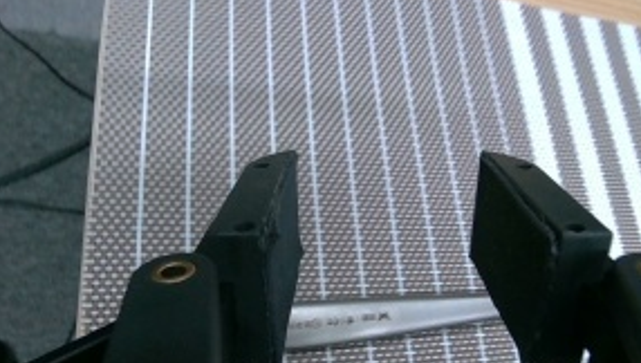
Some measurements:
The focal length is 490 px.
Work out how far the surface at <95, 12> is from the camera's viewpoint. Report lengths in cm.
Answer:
89.5cm
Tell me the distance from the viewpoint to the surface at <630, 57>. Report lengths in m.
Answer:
0.223m
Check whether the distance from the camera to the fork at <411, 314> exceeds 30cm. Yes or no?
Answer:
no
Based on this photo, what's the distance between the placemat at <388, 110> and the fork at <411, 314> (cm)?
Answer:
7.2cm
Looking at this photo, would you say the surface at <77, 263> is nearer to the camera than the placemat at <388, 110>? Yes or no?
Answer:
no
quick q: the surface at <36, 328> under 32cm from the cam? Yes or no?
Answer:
no
